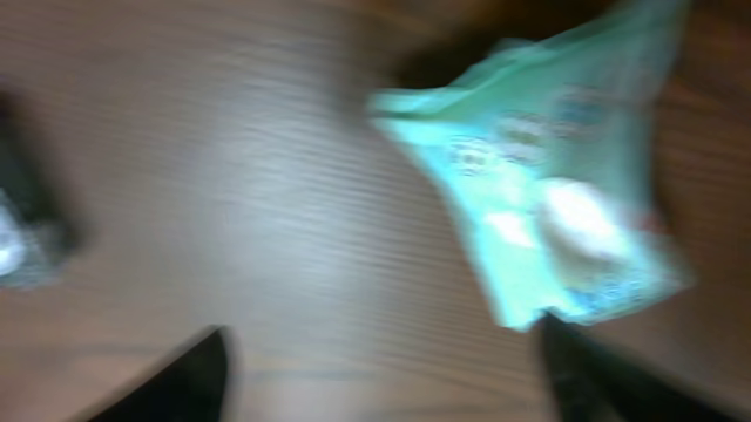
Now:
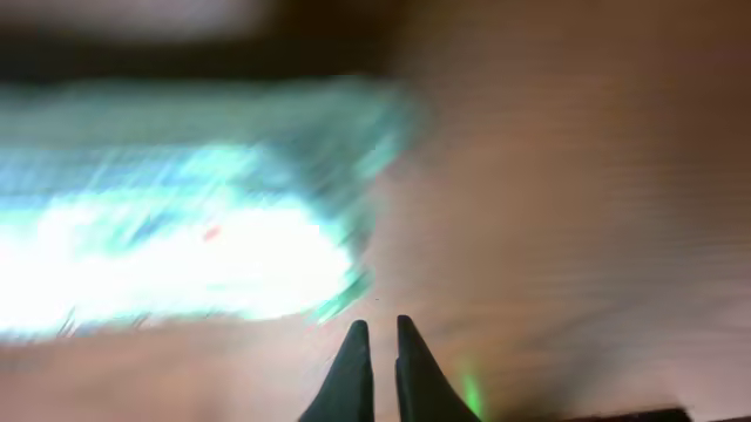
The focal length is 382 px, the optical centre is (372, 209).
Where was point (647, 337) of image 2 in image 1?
out of view
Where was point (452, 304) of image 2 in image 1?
[521, 390]
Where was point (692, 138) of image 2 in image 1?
[724, 305]
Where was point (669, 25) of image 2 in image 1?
[713, 235]
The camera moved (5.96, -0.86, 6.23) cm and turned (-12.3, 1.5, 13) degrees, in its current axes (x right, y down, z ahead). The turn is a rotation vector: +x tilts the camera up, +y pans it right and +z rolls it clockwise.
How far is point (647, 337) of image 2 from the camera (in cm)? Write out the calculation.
In image 1: out of view, so can't triangulate
Estimated depth ≈ 23.0 cm
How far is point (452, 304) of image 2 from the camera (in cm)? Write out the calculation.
In image 1: (521, 390)
Lens distortion: small
Corrected for the turn = (521, 390) rotated by (12.3, -1.5, -13) degrees = (526, 264)
Disparity in x = 526 − 452 = 74 px
Pixels from centre = 526 − 372 = 154 px
Depth = (focal length × move right − pixels from centre × move ahead) / disparity = (382 × 5.96 − 154 × 6.23) / 74 = (2276.72 − 959.42) / 74 = 1317.3 / 74 = 17.8 cm
